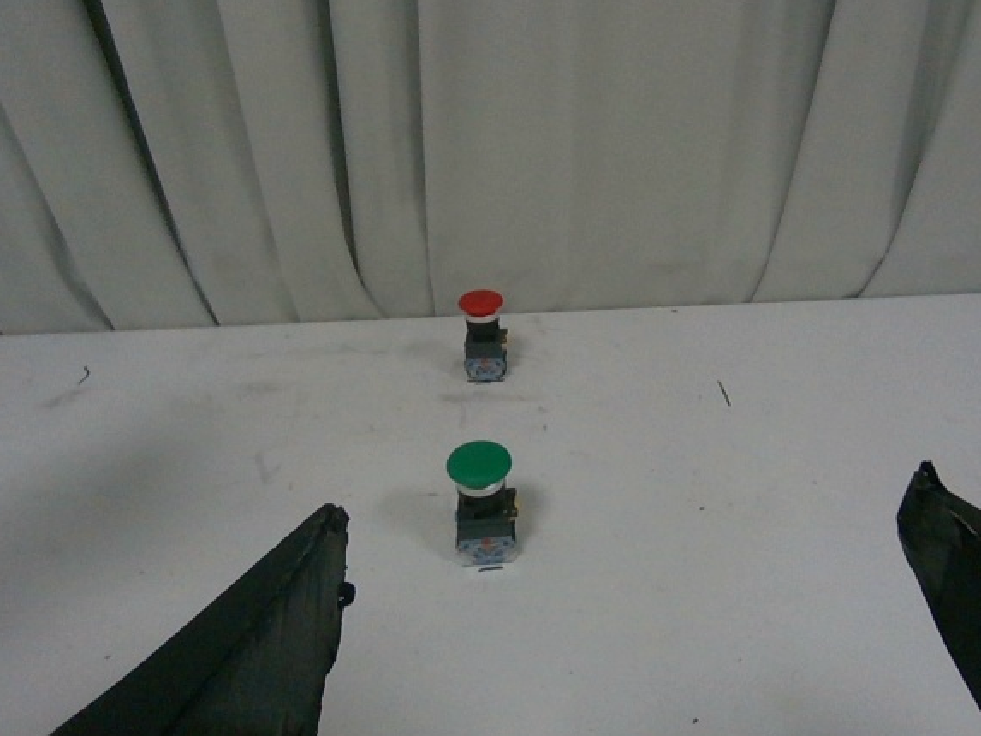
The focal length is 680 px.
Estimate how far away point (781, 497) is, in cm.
47.5
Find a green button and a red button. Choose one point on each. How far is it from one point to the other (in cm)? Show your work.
Green button: at (480, 464), depth ≈ 39.1 cm
Red button: at (480, 303), depth ≈ 57.7 cm
Difference in the image plane ≈ 10.7 cm
Depth difference = 57.7 - 39.1 = 18.6 cm
Distance = √(difference in the image plane² + depth difference²) = √(10.7² + 18.6²) = 21.5 cm
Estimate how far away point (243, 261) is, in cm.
65.8
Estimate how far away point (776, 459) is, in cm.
50.9
